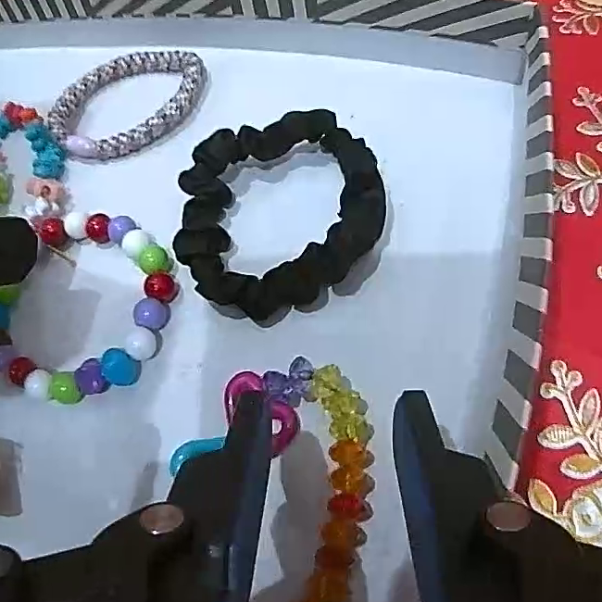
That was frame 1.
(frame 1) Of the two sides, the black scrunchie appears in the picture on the left.
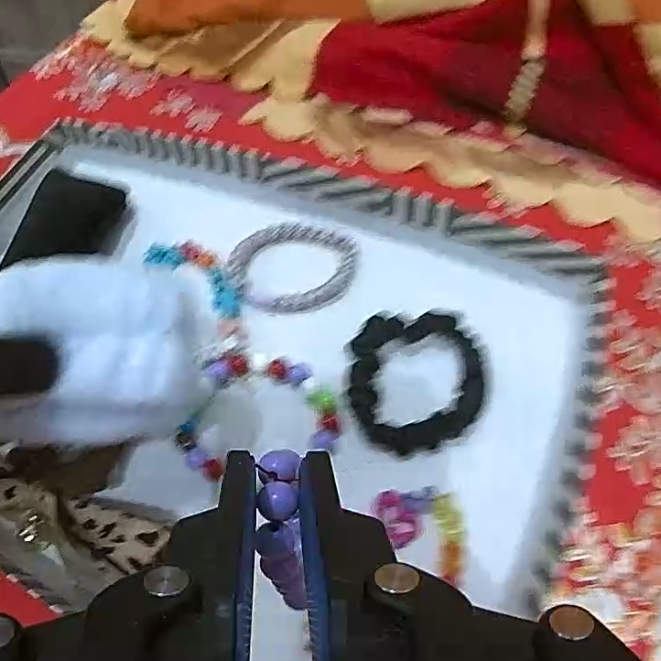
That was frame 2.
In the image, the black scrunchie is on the right.
